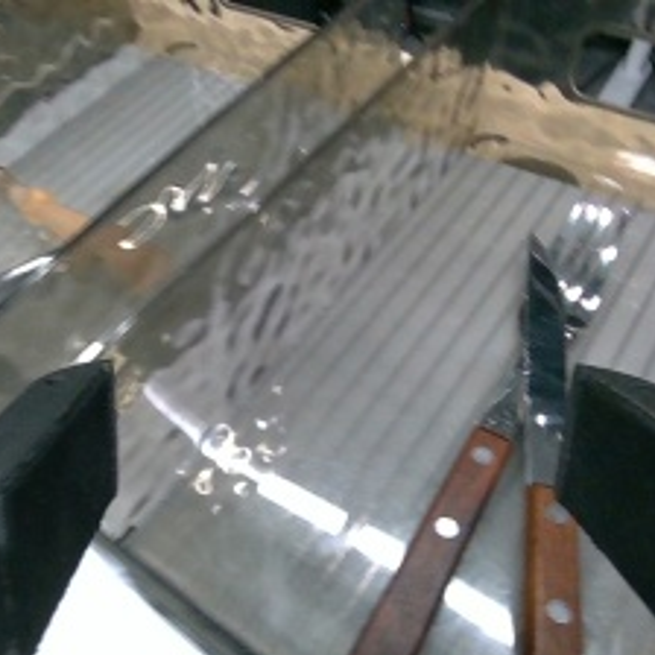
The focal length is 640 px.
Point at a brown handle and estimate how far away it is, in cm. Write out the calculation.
Location: (551, 650)
Edges: (524, 592), (577, 592)
Size in the image = 577 - 524 = 53 px
True size ~ 1.3 cm
Distance = focal length * true size / size in the image = 640 * 1.3 / 53 = 15.7 cm
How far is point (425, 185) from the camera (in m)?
0.28
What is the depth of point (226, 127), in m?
0.21
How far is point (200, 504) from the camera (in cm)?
20.7
